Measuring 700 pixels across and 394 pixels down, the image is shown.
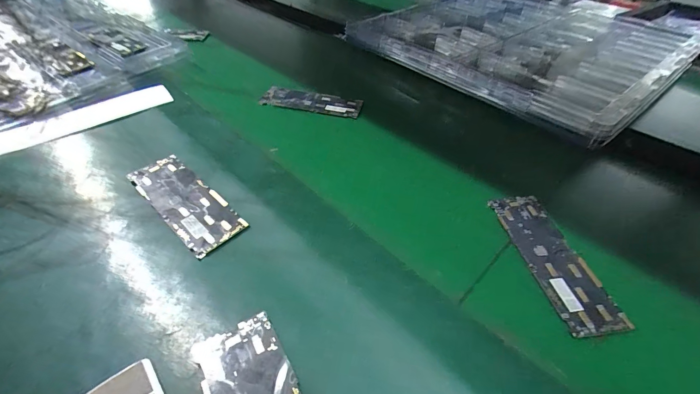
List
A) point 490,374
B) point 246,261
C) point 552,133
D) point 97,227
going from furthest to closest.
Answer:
point 552,133 → point 97,227 → point 246,261 → point 490,374

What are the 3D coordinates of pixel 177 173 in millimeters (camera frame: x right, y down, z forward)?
(-158, -22, 301)

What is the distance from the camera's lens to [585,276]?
24.2 centimetres

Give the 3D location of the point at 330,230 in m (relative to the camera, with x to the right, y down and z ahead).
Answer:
(-0.015, 0.026, 0.262)

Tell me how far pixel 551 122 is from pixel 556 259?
0.589 feet

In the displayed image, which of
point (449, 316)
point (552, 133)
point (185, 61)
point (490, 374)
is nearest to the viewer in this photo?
point (490, 374)

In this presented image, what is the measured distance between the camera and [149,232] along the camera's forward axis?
0.259 m

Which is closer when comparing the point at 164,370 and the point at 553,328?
the point at 164,370

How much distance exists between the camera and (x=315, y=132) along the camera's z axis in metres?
0.397

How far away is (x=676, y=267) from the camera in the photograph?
0.916 ft

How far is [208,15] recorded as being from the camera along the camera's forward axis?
0.725 meters

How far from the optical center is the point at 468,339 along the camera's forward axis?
0.199m

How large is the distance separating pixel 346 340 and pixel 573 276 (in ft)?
0.570

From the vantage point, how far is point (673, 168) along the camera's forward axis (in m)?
0.351

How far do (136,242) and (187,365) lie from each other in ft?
0.385

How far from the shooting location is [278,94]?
0.420 metres

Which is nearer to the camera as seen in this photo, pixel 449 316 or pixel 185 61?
pixel 449 316

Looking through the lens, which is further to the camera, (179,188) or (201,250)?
(179,188)

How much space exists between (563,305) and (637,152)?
244 mm

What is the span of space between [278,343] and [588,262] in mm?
237

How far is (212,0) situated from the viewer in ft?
2.281

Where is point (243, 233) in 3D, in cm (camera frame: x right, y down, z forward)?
(-8.3, 2.9, 25.6)

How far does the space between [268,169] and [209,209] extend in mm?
65
